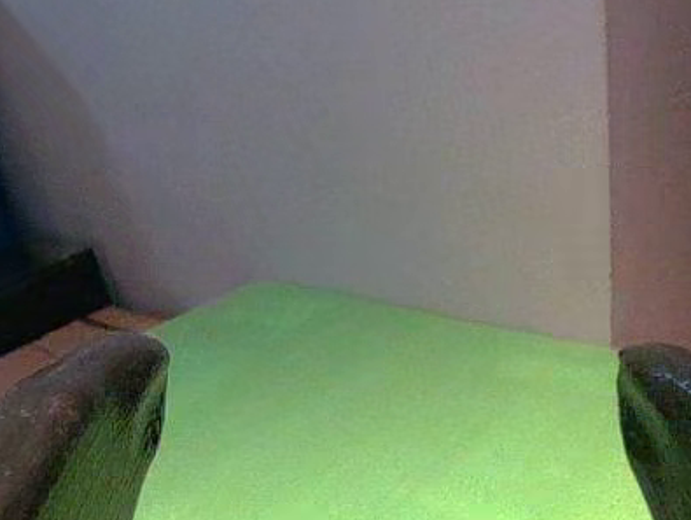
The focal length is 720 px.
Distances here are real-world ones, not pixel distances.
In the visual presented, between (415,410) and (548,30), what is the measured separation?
325 millimetres

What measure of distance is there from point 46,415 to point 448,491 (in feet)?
1.501

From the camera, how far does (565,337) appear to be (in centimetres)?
66.7

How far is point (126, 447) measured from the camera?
0.084 metres

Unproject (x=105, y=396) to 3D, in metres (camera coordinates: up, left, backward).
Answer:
(-0.015, 0.026, -0.077)

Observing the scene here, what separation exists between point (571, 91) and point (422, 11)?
153 millimetres

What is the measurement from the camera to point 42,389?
2.96 inches

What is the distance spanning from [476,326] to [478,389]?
0.361 feet

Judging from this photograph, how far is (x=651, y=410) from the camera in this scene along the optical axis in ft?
0.297

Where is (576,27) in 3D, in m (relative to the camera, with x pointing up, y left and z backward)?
(0.178, -0.177, -0.560)

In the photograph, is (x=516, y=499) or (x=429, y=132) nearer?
(x=516, y=499)

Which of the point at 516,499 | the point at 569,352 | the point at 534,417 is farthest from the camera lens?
the point at 569,352

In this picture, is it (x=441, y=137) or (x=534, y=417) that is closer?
(x=534, y=417)

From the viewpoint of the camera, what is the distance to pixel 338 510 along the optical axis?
0.487 metres

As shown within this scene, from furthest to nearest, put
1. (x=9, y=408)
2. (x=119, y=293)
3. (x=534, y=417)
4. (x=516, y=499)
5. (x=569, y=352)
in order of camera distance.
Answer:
1. (x=119, y=293)
2. (x=569, y=352)
3. (x=534, y=417)
4. (x=516, y=499)
5. (x=9, y=408)

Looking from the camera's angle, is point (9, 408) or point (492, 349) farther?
point (492, 349)

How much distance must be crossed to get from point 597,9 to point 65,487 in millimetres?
565

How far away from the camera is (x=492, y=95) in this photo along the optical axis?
626mm

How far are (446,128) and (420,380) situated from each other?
23.3 centimetres

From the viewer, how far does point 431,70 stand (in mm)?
657

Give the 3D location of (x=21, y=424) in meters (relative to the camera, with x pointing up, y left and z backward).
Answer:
(-0.016, 0.032, -0.069)

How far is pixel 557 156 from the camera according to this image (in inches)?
23.96

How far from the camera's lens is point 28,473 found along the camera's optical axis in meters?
0.064
